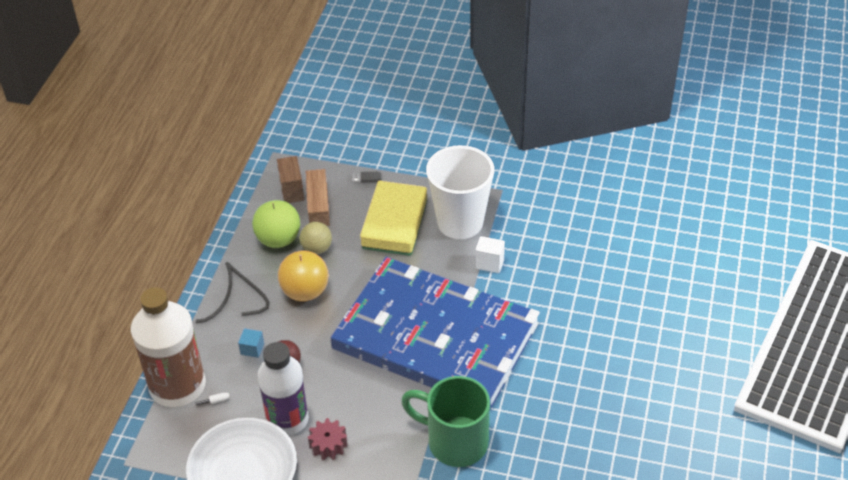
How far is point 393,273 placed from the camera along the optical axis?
1666 mm

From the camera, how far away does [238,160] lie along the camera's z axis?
2.990 meters

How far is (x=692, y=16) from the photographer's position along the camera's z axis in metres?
2.052

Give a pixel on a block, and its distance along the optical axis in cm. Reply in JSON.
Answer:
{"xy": [251, 343], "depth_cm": 159.1}

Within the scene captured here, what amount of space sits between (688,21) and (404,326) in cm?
77.3

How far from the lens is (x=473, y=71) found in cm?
197.1

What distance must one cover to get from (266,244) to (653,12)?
605mm

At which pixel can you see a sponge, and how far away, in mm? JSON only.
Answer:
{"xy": [394, 218], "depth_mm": 1725}

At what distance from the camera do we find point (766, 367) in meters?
1.561

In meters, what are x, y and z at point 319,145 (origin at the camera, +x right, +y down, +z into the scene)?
(-0.152, -0.137, 1.866)

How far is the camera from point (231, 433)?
1.513m

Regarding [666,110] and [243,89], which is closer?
[666,110]

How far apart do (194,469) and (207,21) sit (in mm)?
2067

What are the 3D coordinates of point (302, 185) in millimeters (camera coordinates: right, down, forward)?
(-167, -75, 1767)

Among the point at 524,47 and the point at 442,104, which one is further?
the point at 442,104

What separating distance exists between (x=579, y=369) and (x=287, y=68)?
5.935ft

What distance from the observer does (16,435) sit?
8.149 ft

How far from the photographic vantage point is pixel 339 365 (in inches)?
62.81
